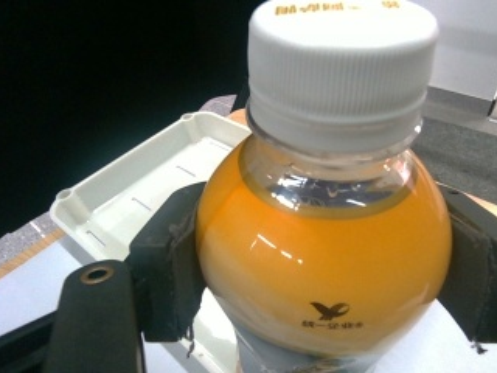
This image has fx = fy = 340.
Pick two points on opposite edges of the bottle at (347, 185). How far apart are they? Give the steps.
Real span ≈ 5.5 cm
Edge pixels: (207, 185), (435, 185)
Apparent span = 435 - 207 = 228 px
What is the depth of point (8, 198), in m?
1.014
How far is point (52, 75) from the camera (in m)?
0.922
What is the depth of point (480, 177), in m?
1.221
